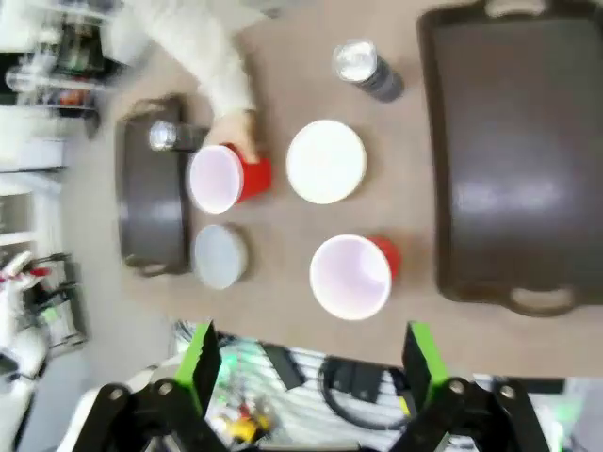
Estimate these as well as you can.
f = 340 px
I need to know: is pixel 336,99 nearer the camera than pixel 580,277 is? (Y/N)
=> N
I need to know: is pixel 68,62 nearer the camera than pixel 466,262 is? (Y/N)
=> N
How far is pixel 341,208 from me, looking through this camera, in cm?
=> 49.7 cm
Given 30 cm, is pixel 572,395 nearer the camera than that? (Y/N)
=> N
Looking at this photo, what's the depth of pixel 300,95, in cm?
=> 51.4 cm
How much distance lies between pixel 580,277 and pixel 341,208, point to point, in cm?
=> 35.2 cm
